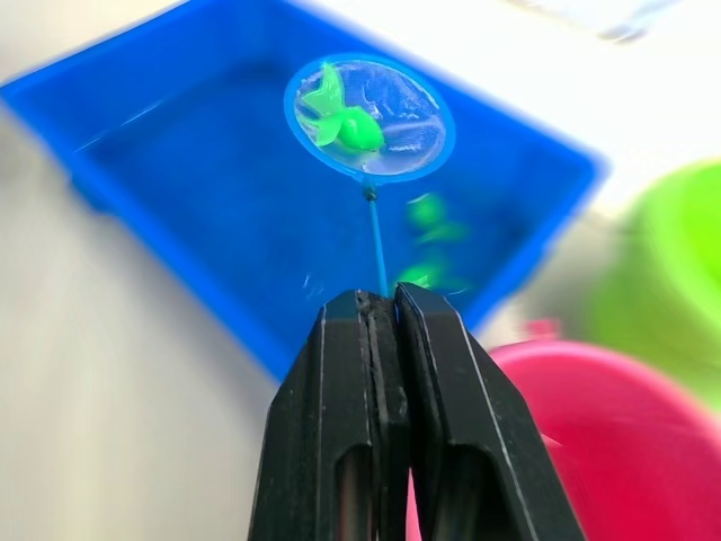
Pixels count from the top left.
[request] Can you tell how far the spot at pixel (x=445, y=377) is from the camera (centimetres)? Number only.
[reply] 6.2
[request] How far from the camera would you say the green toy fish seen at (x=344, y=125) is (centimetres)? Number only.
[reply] 19.0
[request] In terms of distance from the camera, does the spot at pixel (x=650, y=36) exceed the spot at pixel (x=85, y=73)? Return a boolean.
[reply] True
